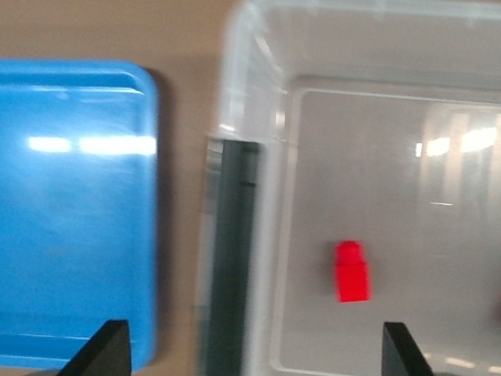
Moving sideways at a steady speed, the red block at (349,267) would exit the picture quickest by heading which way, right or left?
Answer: Right
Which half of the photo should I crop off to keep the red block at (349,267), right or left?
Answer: Left
